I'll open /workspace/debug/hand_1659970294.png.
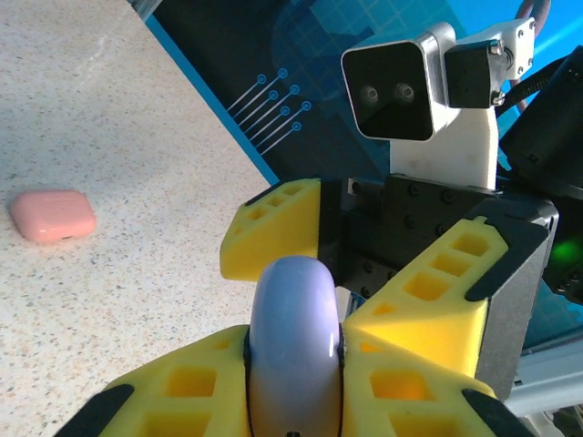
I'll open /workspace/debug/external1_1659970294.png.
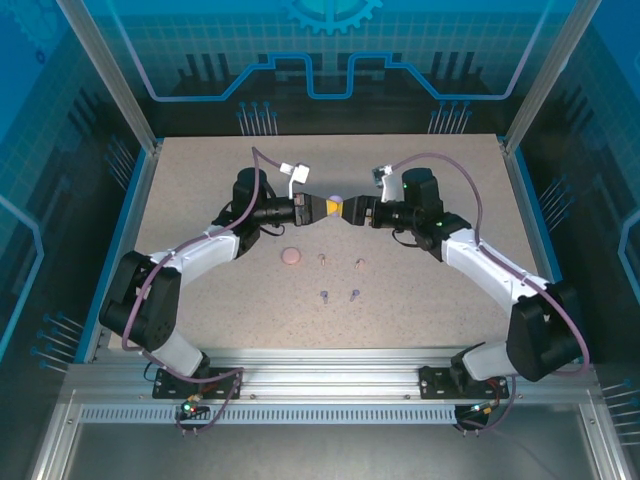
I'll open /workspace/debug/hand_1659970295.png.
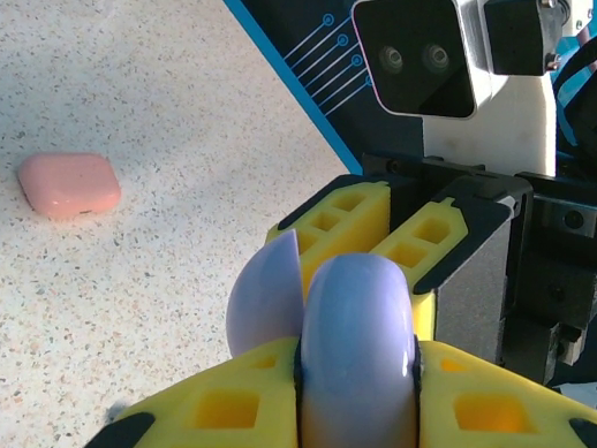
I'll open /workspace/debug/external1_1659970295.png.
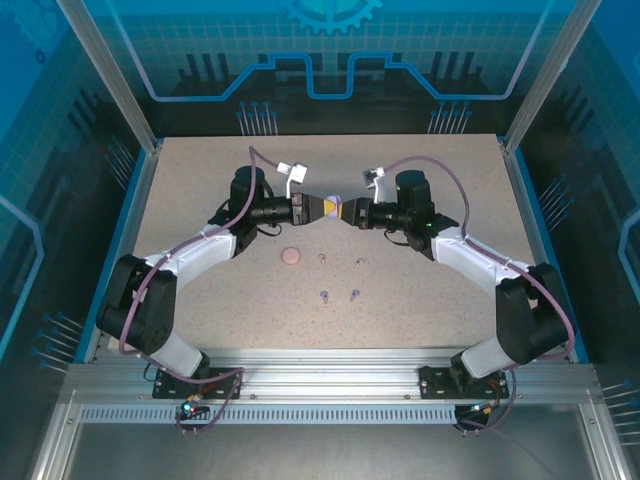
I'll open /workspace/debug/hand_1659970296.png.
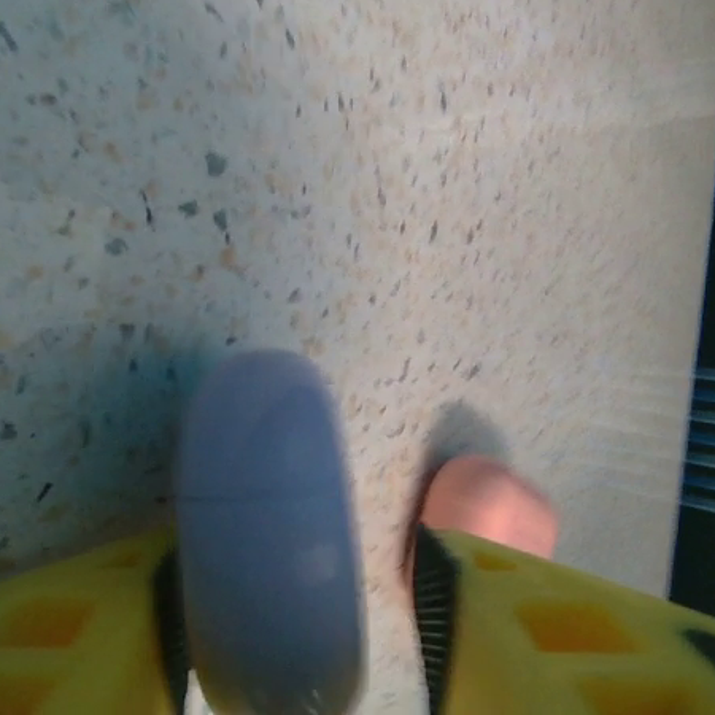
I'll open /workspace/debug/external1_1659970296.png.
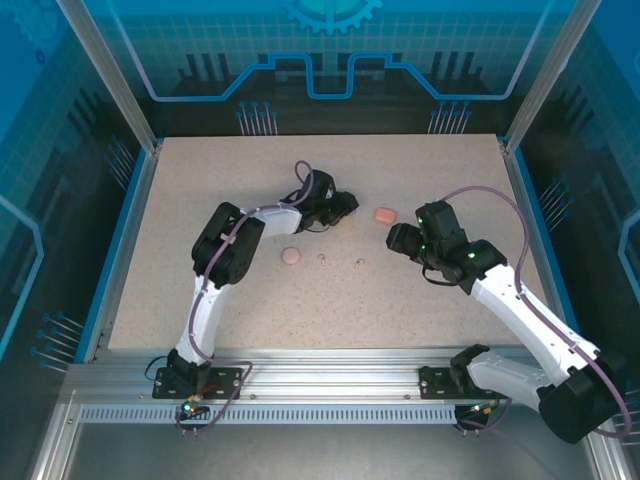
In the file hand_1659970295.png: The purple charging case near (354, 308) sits 2.5 cm from the gripper's fingertips.
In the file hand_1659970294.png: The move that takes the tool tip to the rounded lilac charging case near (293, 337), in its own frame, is 0.1 cm to the left, 2.0 cm up and 1.6 cm back.
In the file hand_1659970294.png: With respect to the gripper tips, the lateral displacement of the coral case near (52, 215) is 19.9 cm to the left.
